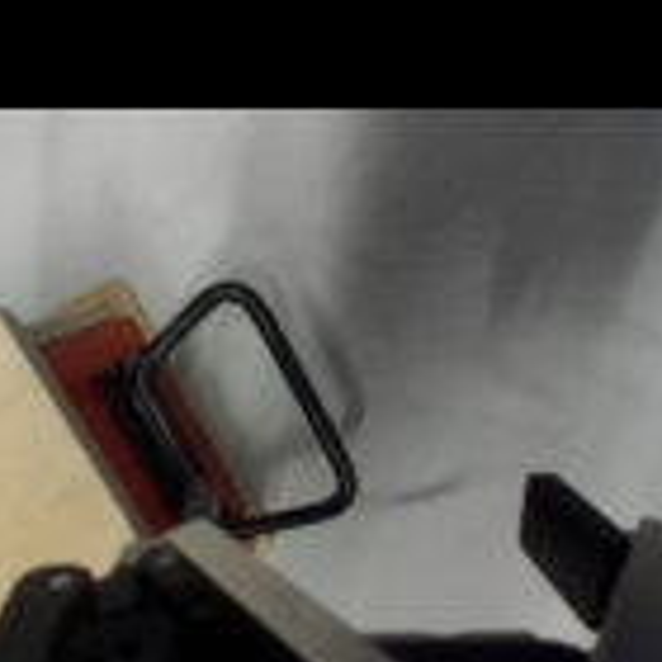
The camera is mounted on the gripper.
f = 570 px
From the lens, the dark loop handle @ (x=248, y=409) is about 10.7in away.
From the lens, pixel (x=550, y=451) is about 10.7in away.
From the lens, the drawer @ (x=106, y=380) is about 8.1in away.
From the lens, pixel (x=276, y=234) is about 10.3in away.
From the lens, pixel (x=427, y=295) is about 10.4in away.
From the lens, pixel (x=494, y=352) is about 10.5in away.
